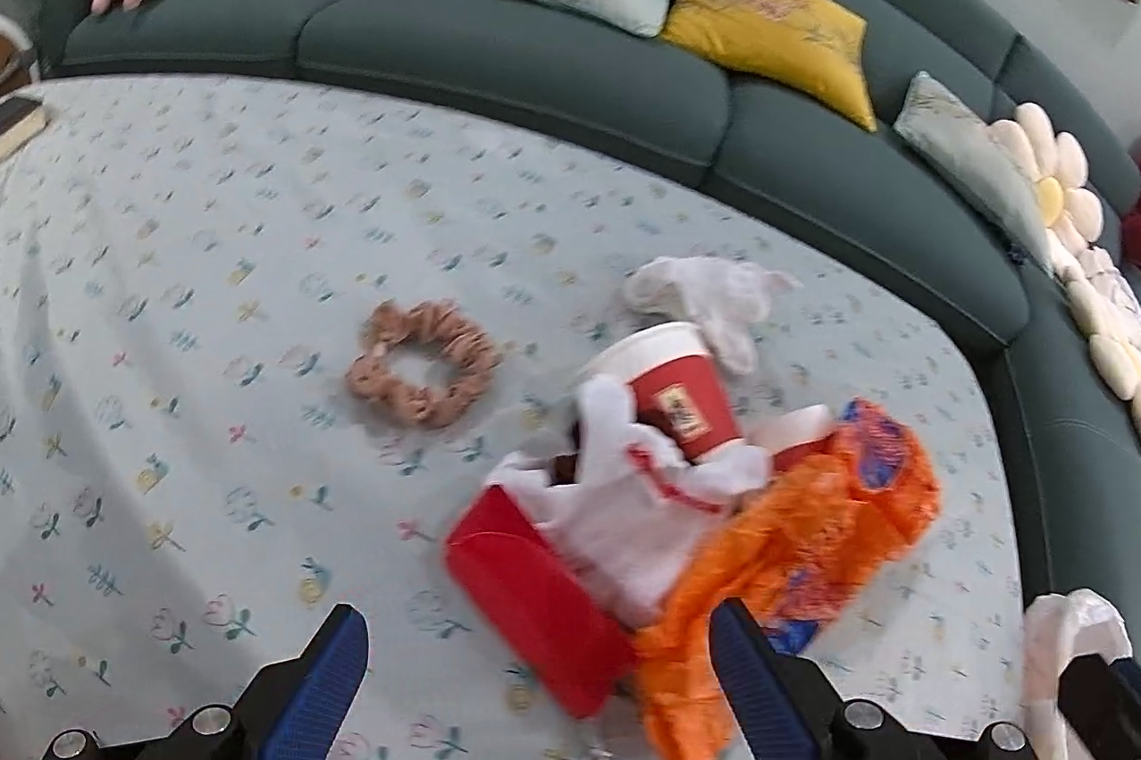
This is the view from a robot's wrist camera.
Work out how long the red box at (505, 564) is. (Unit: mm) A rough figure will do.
90 millimetres
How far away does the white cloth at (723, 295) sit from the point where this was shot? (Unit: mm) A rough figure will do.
304 millimetres
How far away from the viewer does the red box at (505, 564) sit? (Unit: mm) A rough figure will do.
211 millimetres
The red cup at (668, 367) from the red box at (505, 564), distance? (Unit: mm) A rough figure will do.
126 millimetres
